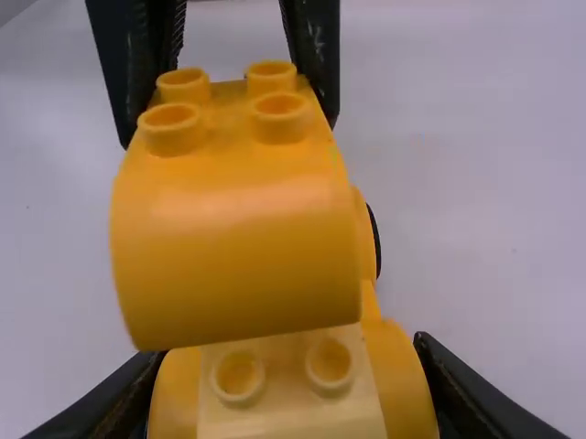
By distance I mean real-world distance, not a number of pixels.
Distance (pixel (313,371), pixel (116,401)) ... 3.5 centimeters
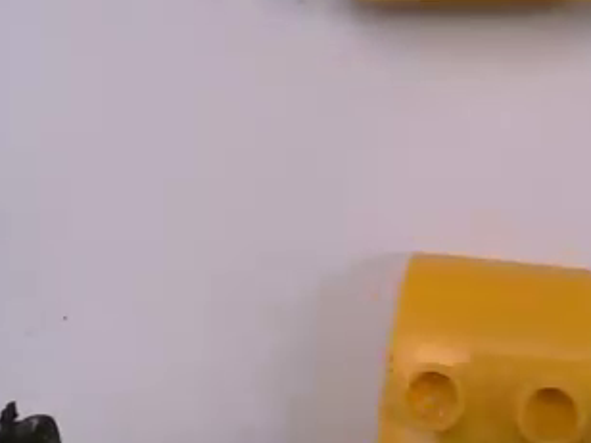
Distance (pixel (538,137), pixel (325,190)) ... 4.0 centimeters
